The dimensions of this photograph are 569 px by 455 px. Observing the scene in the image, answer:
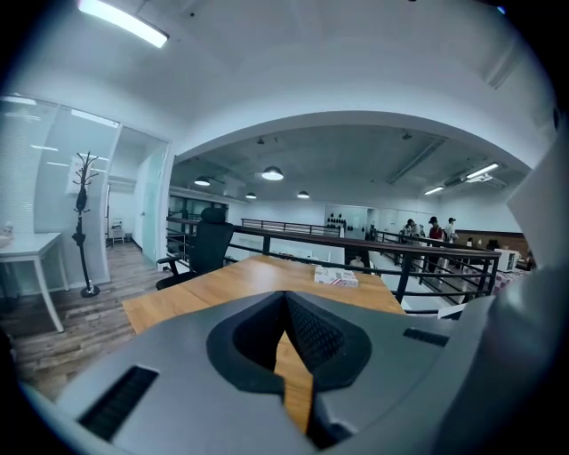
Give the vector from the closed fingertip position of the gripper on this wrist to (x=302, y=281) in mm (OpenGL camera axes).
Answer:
(90, -273, -653)

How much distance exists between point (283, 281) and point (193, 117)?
3.624m

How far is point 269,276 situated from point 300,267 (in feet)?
0.995

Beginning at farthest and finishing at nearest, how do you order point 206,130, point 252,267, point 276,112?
point 206,130, point 276,112, point 252,267

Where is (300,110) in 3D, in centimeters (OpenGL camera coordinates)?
(16.6, 131.1, -123.6)

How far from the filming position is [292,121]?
1.361m

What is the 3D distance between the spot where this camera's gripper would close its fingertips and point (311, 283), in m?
0.696

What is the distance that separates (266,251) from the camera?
1.382 meters

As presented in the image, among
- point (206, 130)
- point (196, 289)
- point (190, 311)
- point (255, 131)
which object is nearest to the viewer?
point (190, 311)

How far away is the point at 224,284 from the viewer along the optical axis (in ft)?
2.062

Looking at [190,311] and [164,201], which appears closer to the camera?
[190,311]

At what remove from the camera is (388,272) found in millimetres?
991

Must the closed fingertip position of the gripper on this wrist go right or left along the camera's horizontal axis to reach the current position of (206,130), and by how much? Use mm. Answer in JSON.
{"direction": "left", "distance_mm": 1394}

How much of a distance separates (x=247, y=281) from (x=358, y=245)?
0.926 metres

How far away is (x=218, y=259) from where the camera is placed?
1.294 meters

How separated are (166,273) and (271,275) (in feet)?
9.567

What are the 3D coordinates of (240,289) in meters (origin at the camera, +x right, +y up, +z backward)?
(-0.225, -0.310, -0.609)

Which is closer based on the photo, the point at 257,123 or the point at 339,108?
the point at 339,108

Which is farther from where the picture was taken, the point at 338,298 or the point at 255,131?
the point at 255,131

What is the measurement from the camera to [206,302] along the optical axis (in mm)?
460

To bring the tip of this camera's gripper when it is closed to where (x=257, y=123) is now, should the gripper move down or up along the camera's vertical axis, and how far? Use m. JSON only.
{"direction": "up", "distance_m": 1.358}

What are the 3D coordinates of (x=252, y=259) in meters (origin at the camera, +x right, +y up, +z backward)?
(-0.281, -0.275, -1.070)

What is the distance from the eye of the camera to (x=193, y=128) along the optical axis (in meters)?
2.040

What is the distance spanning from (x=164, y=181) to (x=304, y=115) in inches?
109.91

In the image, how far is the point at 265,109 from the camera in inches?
55.47

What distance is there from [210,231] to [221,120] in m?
1.809

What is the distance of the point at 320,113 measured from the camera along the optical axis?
1178 mm
